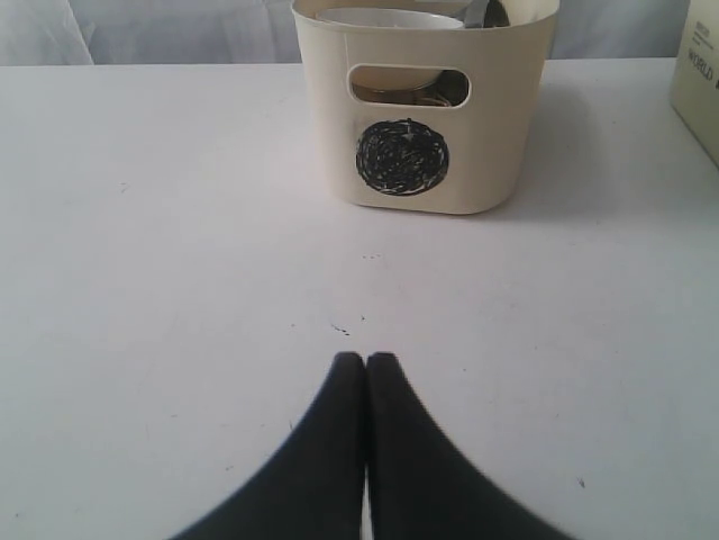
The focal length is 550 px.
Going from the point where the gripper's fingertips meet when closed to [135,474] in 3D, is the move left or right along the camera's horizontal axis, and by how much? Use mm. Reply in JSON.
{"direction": "left", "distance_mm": 108}

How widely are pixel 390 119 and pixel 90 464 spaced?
264 millimetres

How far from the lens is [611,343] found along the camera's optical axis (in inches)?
12.52

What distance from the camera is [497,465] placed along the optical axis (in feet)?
0.863

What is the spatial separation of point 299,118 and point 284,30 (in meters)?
0.231

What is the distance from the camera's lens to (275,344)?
32.7 centimetres

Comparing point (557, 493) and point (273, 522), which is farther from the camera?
point (557, 493)

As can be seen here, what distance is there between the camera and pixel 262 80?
2.144ft

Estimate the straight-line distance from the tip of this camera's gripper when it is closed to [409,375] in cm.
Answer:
19.2

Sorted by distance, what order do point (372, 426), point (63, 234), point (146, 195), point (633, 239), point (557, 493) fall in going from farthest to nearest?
1. point (146, 195)
2. point (63, 234)
3. point (633, 239)
4. point (557, 493)
5. point (372, 426)

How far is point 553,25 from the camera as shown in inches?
13.17

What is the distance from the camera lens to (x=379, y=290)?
1.184 feet

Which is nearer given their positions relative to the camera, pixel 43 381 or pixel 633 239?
pixel 43 381

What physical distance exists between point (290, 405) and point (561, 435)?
13.7 centimetres

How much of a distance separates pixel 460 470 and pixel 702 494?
0.778 ft

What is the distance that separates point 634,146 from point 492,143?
19.5cm

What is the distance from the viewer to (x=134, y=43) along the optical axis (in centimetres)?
76.0

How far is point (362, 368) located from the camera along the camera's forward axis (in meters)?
0.109

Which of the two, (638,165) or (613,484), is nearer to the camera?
(613,484)

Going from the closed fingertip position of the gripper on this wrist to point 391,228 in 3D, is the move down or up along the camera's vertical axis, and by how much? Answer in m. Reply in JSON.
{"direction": "up", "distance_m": 0.044}

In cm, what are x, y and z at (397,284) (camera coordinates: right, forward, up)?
(2.6, 36.5, -2.6)

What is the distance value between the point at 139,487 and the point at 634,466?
0.758 feet

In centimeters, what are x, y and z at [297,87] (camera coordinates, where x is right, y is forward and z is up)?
(-6.9, 63.4, 18.1)

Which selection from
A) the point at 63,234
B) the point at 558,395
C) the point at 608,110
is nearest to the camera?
the point at 558,395

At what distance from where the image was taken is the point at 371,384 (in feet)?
0.329

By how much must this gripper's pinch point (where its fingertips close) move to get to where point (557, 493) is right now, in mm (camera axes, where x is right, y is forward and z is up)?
(88, 132, -80)

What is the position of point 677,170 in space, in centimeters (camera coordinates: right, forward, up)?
(26.3, 45.9, 6.1)
